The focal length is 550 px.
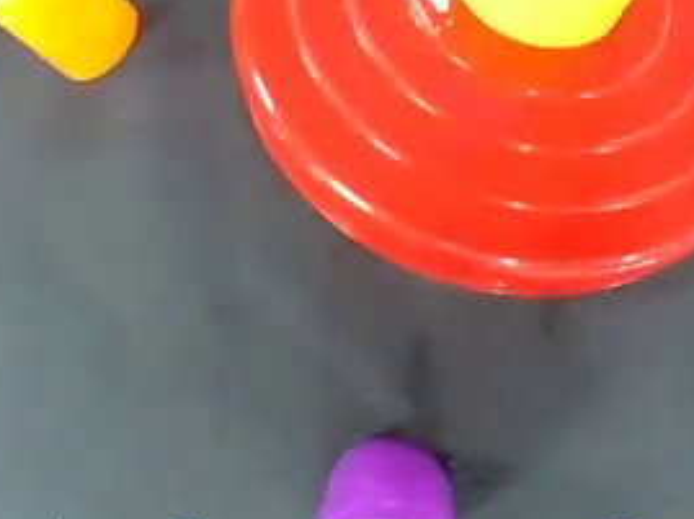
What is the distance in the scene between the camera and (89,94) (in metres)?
0.168

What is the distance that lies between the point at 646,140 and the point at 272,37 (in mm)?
100

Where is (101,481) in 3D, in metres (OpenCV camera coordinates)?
(-0.083, 0.068, 0.156)

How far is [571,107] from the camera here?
124 mm

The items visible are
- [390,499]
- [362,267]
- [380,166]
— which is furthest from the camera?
[362,267]

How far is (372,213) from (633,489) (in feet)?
0.356

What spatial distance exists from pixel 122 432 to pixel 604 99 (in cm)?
16.8

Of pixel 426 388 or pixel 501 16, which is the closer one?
pixel 501 16

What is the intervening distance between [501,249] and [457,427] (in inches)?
2.05

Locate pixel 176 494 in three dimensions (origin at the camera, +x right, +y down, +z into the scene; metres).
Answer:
(-0.055, 0.070, 0.152)

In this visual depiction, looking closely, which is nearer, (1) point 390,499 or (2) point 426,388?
(1) point 390,499

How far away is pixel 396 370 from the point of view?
0.146 m

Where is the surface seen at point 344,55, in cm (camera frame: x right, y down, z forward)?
(-0.2, -5.2, 13.2)

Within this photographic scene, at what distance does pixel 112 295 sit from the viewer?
160 millimetres

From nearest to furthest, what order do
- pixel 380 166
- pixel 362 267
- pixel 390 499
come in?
pixel 390 499 < pixel 380 166 < pixel 362 267

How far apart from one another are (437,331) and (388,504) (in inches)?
2.20

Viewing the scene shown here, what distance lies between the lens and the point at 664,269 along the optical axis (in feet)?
0.451

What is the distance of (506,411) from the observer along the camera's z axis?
0.140 metres

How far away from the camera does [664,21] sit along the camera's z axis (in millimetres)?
123

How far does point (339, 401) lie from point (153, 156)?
94mm

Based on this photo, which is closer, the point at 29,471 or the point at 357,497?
the point at 357,497

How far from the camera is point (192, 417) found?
0.501ft

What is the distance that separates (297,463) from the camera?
14.7cm
